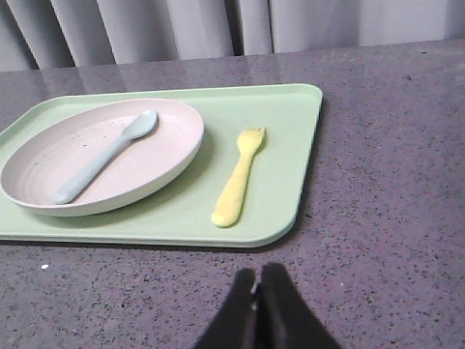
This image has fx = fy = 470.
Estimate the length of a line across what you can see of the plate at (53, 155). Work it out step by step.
Real size: about 18.9 cm
Edge pixels: (3, 192), (203, 125)
Apparent size = sqrt((203 - 3)^2 + (192 - 125)^2) = 211 px
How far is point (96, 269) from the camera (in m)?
0.36
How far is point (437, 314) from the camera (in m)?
0.29
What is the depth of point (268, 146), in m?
0.47
